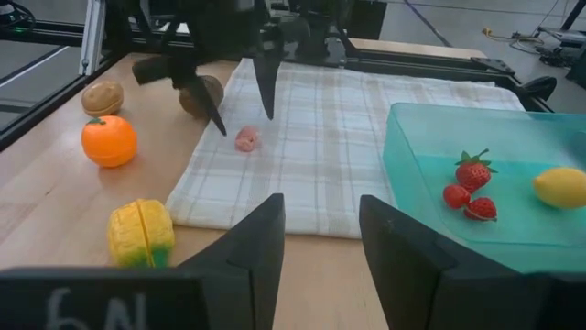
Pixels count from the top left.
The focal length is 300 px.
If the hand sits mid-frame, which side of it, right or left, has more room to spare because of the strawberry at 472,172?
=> Left.
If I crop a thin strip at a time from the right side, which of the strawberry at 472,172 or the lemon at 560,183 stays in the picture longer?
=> The strawberry.
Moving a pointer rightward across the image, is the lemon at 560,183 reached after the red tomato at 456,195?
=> Yes.
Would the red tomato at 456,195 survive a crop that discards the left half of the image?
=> Yes.
